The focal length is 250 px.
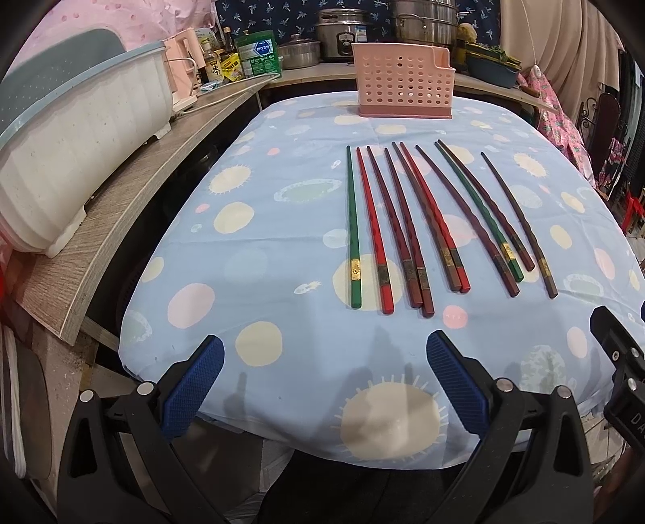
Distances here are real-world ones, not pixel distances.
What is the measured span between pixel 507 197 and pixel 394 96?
271 mm

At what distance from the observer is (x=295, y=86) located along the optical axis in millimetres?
627

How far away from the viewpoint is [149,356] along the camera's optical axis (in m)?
0.163

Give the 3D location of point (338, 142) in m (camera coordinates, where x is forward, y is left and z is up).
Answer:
(0.332, -0.023, 0.174)

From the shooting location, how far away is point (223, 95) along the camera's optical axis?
1.554 ft

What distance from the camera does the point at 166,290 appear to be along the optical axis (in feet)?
0.674

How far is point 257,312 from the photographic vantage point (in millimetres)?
181

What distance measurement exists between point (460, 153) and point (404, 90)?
0.168m

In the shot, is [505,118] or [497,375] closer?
[497,375]

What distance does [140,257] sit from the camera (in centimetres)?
51.2

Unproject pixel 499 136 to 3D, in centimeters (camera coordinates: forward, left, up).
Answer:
(32.3, -32.0, 22.7)

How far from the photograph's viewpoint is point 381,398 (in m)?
0.132

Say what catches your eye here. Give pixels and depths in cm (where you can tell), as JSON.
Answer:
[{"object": "wooden shelf", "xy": [121, 226], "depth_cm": 18.8}, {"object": "pink perforated holder", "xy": [404, 81], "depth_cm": 33.0}, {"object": "blue spotted tablecloth", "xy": [282, 226], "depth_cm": 23.5}, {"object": "white dish rack", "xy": [76, 162]}]

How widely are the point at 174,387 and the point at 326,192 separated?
23.2 centimetres

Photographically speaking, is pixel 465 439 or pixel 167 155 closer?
pixel 465 439

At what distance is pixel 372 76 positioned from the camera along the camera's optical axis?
33.3 cm

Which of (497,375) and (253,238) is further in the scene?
(253,238)

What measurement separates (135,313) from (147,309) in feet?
0.061
